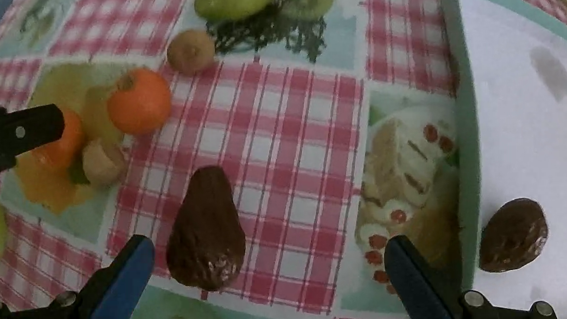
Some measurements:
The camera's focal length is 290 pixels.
Input: Do you know how wide the dark brown avocado is? In m, please. Round it. Reply in plain English.
Output: Approximately 0.03m.
Input: Which one is deeper in the image, the orange or the dark brown avocado? Reply in plain English.
Output: It's the orange.
Input: Checking: how far is the orange near (64,140) from the white tray near (464,125)? In m, please. Round it. Reply in plain English.
Output: The distance is about 0.22m.
